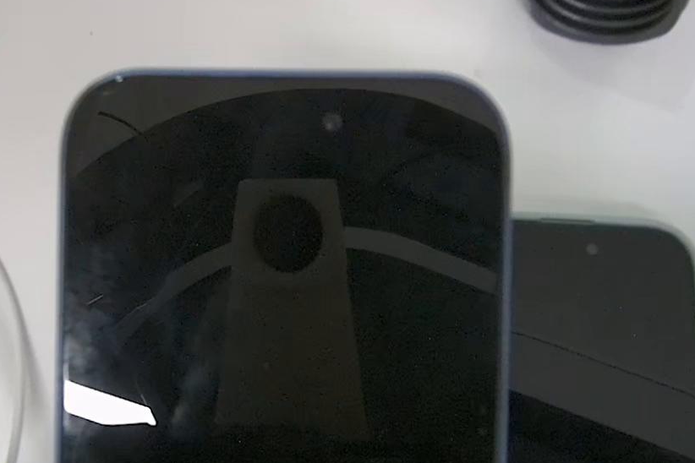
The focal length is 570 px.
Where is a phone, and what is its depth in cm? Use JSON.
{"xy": [287, 270], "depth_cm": 9.0}
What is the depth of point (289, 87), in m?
0.091
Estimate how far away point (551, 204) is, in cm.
18.4
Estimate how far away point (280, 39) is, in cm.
20.6
